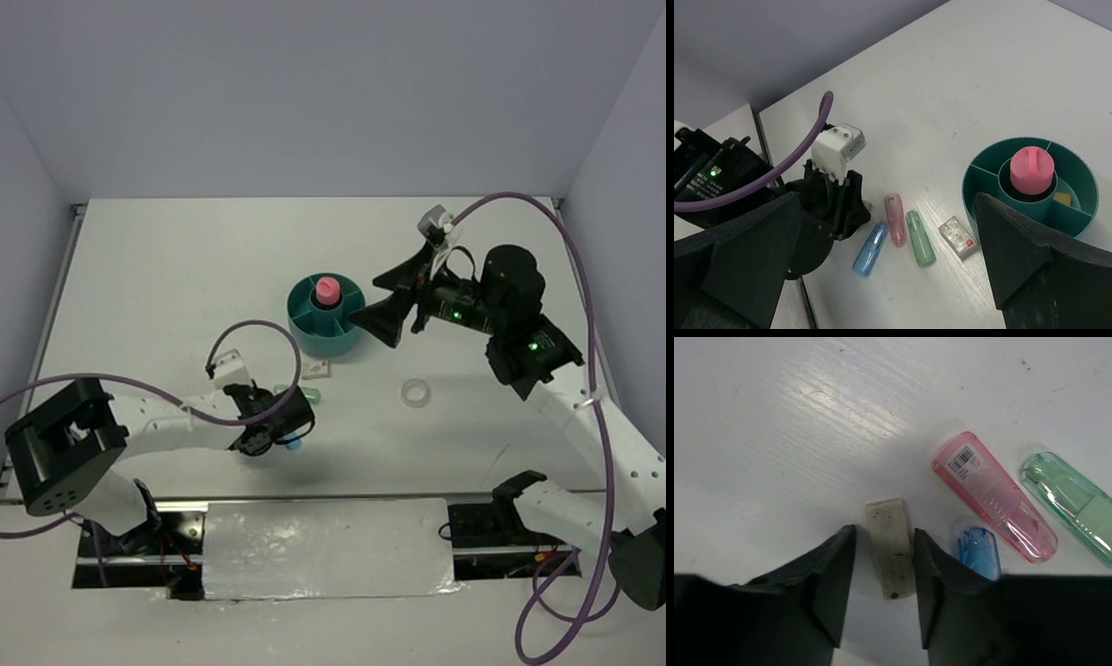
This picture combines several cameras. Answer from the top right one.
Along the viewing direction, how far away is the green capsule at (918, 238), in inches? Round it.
About 17 in

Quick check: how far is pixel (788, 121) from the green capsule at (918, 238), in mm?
About 426 mm

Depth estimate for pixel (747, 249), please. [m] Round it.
About 0.10 m

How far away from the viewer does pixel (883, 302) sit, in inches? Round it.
About 17 in

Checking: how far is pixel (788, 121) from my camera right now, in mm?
About 694 mm

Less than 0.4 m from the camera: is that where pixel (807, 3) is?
No

